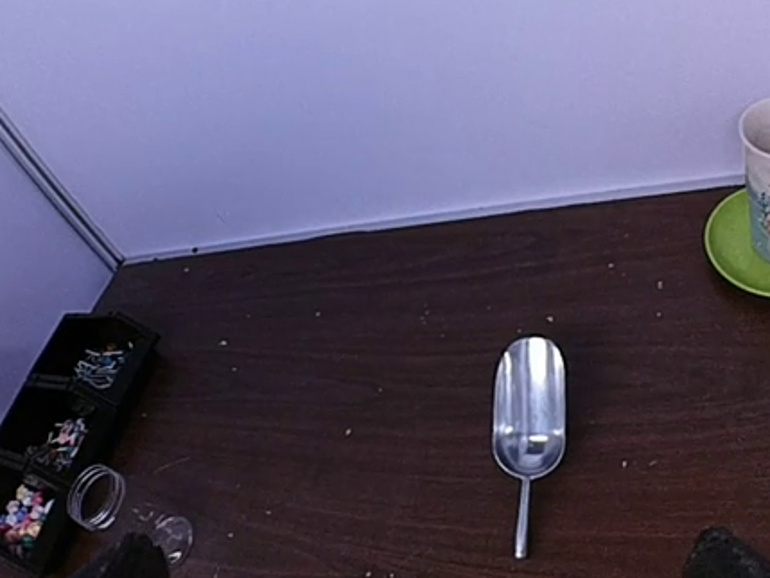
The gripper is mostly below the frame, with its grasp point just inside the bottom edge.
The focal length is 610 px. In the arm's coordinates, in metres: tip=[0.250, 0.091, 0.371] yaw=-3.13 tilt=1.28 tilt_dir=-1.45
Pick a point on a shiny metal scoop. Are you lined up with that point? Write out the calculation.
Shiny metal scoop: pixel (532, 368)
Going straight down, the gripper lands: below the image
Gap right in the image: about -0.019 m
Gap up in the image: about 0.262 m
Image right, in the arm's axes = (cos(yaw), sin(yaw)) = (cos(-3.13), sin(-3.13)) = (-1.000, -0.012)
Image up, in the arm's axes = (-sin(yaw), cos(yaw)) = (0.012, -1.000)
Move = gap right * image right + gap up * image up = -0.019 * (-1.000, -0.012) + 0.262 * (0.012, -1.000) = (0.022, -0.262) m
New position = tip + move = (0.250, 0.091) + (0.022, -0.262) = (0.272, -0.171) m
Distance to move = sqrt(0.022^2 + (-0.262)^2) = 0.263 m
Lined up (within 0.02 m)? 0.263 >= 0.02, so no
